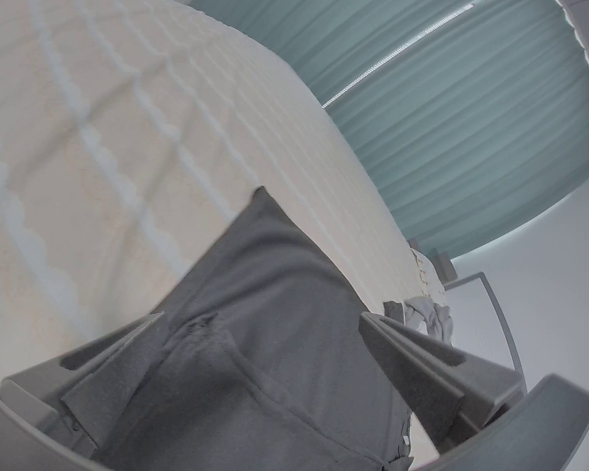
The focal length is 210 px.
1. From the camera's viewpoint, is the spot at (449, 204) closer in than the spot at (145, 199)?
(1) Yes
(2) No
2
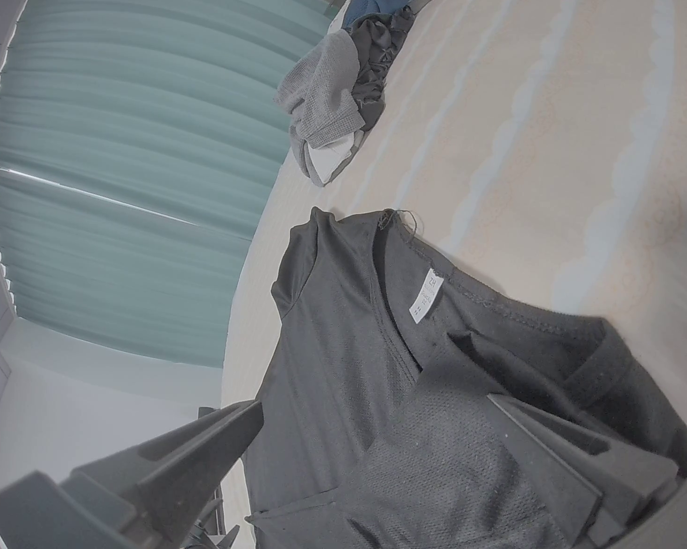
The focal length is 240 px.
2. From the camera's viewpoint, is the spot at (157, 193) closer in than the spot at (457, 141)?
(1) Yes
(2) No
2
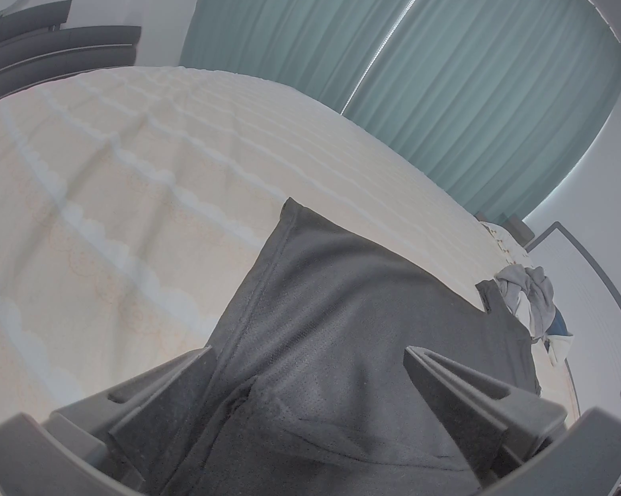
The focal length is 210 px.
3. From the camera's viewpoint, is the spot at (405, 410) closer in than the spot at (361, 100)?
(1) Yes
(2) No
1
